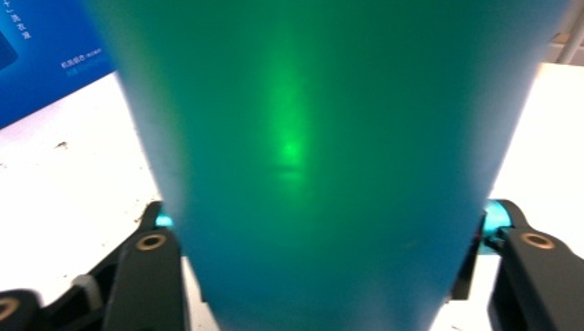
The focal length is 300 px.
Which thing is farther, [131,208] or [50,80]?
[50,80]

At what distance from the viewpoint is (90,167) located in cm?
22.9

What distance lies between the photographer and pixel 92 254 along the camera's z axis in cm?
17.1

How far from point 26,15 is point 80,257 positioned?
0.808ft

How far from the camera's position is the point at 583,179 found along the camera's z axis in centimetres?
19.7

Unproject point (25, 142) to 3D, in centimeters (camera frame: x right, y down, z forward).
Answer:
(-23.2, -2.0, 25.9)

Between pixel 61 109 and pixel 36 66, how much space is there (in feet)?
0.144

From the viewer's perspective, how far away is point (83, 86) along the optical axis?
0.334m

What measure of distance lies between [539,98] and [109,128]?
1.297ft

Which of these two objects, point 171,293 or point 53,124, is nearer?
point 171,293

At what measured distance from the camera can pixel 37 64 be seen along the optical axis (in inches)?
11.43

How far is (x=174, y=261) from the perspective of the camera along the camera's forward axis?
0.215 ft

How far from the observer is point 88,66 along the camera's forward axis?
333mm

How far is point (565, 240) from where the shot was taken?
165 millimetres

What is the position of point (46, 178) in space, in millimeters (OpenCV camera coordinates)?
(-184, 10, 223)

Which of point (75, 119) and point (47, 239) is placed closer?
point (47, 239)

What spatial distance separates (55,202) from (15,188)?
41mm

